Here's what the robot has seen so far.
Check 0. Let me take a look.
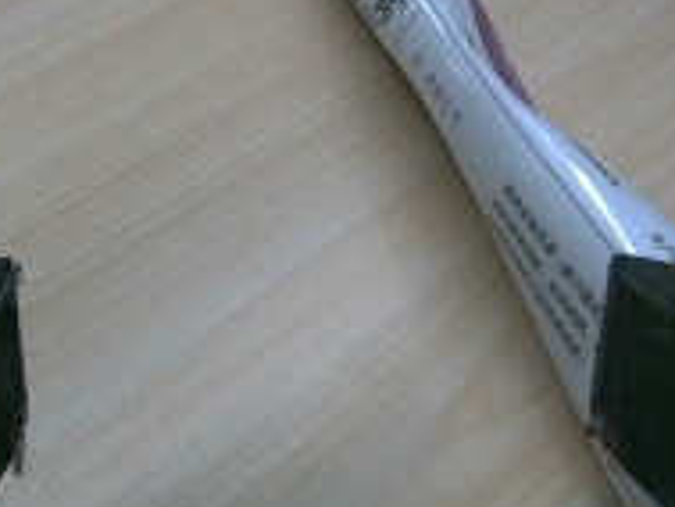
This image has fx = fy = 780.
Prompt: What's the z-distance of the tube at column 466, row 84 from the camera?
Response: Roughly 15.1 centimetres.

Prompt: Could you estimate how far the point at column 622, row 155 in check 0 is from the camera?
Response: Roughly 18.6 centimetres.

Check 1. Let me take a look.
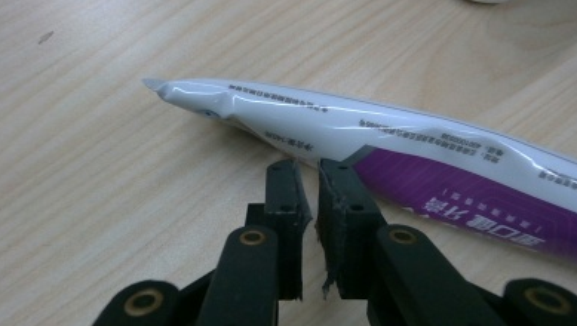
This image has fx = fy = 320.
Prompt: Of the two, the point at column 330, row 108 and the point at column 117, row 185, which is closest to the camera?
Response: The point at column 330, row 108.

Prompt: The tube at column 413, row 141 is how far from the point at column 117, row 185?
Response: Roughly 11.6 centimetres.

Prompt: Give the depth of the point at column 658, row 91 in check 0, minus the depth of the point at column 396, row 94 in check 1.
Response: 5.6 centimetres.

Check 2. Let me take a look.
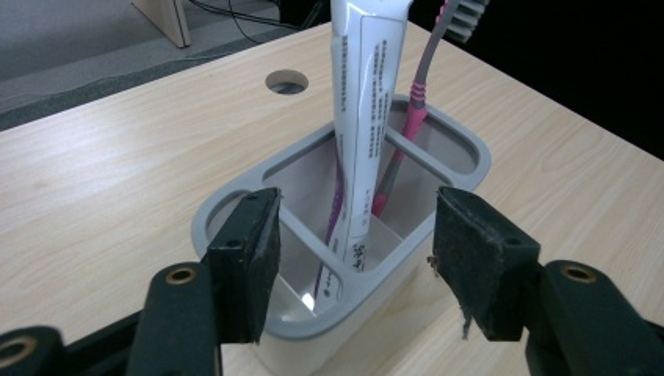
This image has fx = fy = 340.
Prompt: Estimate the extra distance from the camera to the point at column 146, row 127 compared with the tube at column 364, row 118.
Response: Roughly 16.9 centimetres.

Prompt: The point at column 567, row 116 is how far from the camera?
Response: Roughly 40.3 centimetres.

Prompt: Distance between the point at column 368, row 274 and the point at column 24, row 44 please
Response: Roughly 197.2 centimetres.

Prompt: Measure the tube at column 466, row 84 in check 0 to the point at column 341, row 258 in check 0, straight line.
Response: Roughly 4.2 centimetres.

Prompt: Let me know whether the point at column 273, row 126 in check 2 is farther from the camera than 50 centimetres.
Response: No.

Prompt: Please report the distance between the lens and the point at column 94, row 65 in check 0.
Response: Roughly 18.0 centimetres.

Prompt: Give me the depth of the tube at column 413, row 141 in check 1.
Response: Roughly 10.3 centimetres.

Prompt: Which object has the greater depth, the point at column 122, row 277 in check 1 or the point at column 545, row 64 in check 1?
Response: The point at column 545, row 64 in check 1.

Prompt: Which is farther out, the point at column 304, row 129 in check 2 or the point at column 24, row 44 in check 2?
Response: The point at column 24, row 44 in check 2.

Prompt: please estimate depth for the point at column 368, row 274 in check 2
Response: Roughly 13.1 centimetres.

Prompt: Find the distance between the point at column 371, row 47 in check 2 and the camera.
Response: Roughly 15.1 centimetres.

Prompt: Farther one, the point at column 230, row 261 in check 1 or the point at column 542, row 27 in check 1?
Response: The point at column 542, row 27 in check 1.

